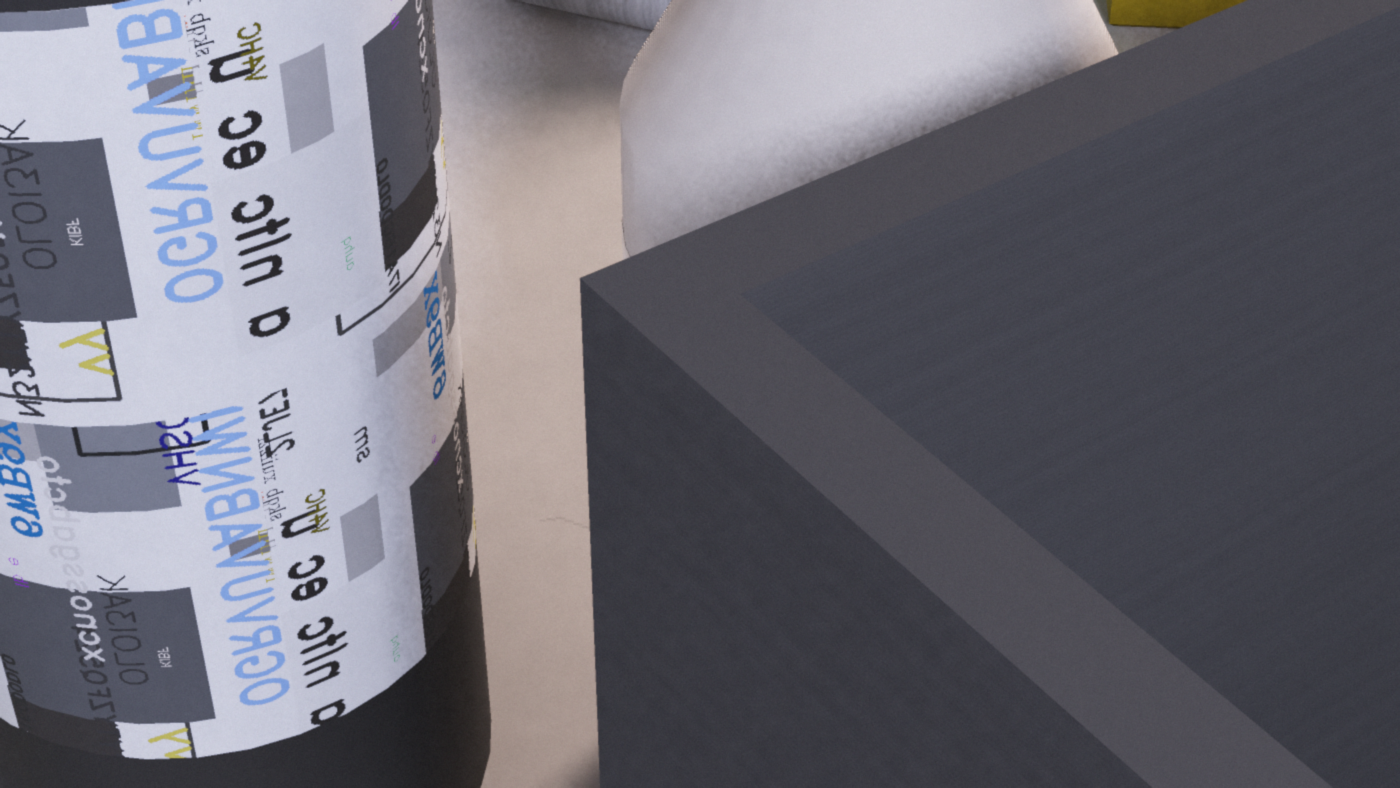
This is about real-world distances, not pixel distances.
Distance of the spot at pixel (1294, 81) relative to the spot at pixel (1054, 464)?
37 mm.
What distance is the spot at pixel (1291, 348) from the camera at?
208 mm.
Where along the depth axis is the spot at pixel (1386, 249), counting from the camera?
209 mm.
Depth check: is the spot at pixel (1054, 464) in front of the spot at pixel (362, 188) from the camera's point of view?
Yes.
Depth reading at the spot at pixel (1294, 81)?
186 mm.
How do the spot at pixel (244, 250) and the spot at pixel (314, 619) compare, which is closer to the camera?
The spot at pixel (244, 250).
So how far is the spot at pixel (244, 250) from the spot at pixel (362, 188)?
16 mm.
